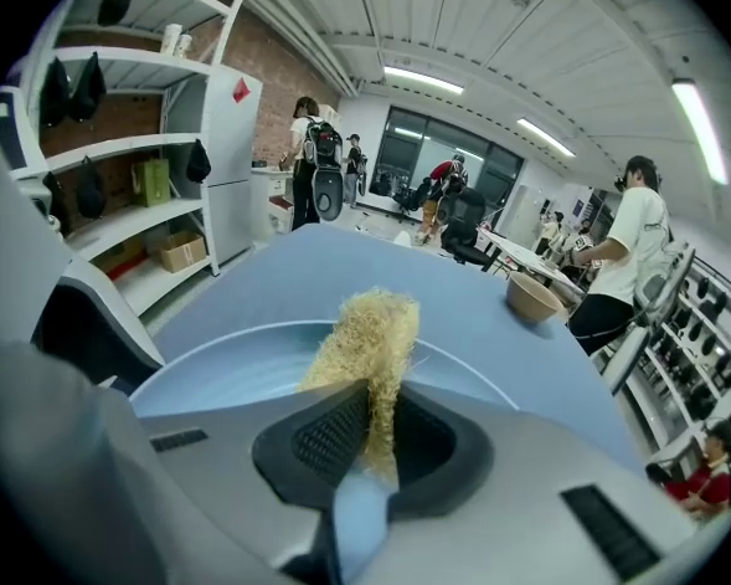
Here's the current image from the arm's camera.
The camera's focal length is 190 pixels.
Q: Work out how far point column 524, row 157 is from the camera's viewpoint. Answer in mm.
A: About 2857mm from the camera.
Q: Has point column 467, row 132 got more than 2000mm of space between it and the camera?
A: yes
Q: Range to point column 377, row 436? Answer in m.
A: Estimated at 0.099m.
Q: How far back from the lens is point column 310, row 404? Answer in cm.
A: Looks like 7.0cm.
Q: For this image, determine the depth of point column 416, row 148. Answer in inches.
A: I'd estimate 138.6in.
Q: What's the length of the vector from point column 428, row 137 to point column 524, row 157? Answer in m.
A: 2.331m
